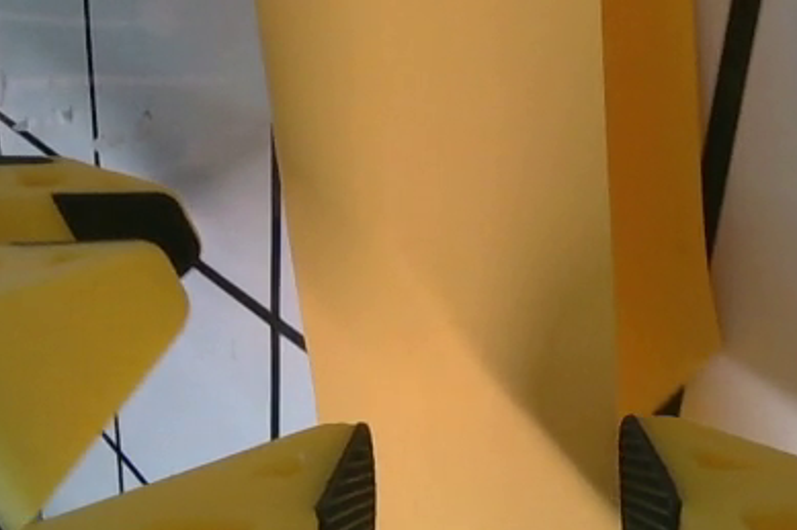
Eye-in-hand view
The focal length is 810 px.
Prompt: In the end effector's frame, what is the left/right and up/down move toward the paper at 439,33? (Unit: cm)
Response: 0.8 centimeters left, 3.9 centimeters up.

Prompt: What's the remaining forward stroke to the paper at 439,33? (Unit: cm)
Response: 3.9 centimeters.

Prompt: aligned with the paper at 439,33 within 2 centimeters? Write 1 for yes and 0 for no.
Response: 0

